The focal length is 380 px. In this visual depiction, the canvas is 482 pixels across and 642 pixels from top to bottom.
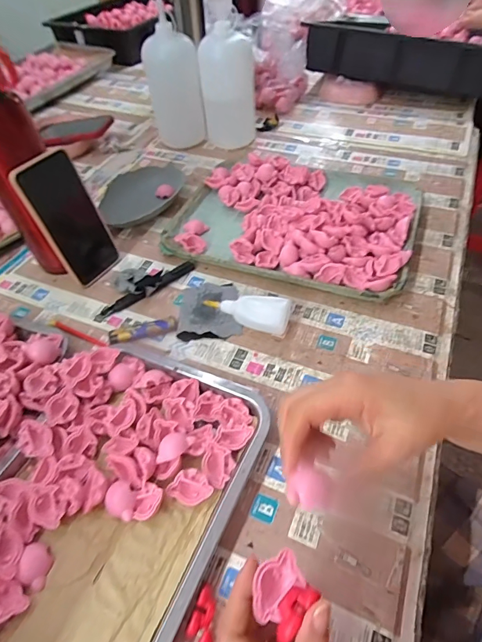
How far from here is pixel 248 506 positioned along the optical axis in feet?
1.092

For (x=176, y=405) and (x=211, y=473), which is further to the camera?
(x=176, y=405)

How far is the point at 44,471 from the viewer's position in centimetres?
35.2

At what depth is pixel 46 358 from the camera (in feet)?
1.350

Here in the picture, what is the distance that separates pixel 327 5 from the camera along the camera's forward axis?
46.86 inches

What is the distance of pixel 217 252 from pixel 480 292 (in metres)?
1.252

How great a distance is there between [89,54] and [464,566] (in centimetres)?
128.6

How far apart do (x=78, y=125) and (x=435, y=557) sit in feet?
3.045

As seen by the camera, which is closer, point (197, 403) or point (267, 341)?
point (197, 403)

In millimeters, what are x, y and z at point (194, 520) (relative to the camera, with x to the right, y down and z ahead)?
(-39, 169, 326)

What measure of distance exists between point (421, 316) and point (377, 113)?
0.556 m

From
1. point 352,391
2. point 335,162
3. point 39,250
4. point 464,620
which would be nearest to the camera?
point 352,391

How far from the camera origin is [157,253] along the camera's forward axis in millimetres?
559

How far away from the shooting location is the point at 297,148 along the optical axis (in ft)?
2.377

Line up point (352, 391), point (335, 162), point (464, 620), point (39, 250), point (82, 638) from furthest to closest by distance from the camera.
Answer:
point (335, 162)
point (39, 250)
point (464, 620)
point (82, 638)
point (352, 391)

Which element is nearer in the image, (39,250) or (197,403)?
(197,403)

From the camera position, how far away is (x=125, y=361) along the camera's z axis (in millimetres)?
420

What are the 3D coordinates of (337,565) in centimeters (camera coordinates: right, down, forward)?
(7.4, 18.9, 29.8)

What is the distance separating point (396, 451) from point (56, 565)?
10.96 inches

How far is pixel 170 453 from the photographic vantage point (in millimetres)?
339

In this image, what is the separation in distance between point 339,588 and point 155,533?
15.0 centimetres

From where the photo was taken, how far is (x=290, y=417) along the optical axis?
24.3cm

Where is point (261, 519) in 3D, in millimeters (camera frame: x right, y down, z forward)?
(17, 166, 322)
